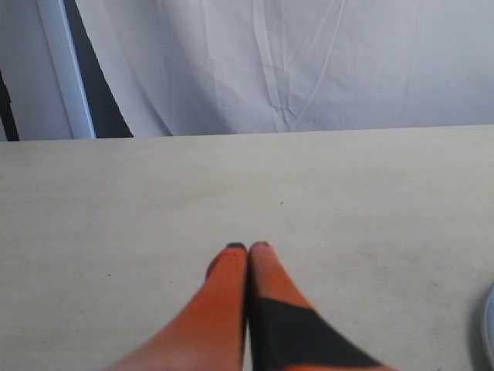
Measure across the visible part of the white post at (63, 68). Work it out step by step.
Physical span ≈ 4.5 cm
Endpoints: (54, 71), (78, 65)
Span in the image = sqrt((78 - 54)^2 + (71 - 65)^2) = 25 px
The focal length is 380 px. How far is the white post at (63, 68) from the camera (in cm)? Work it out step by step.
Distance = focal length * physical span / span in the image = 380 * 4.5 / 25 = 68.4 cm
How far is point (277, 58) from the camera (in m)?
0.744
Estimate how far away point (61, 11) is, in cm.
68.6
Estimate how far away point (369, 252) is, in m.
0.401
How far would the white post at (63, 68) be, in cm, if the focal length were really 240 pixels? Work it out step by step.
Distance = focal length * physical span / span in the image = 240 * 4.5 / 25 = 43.2 cm
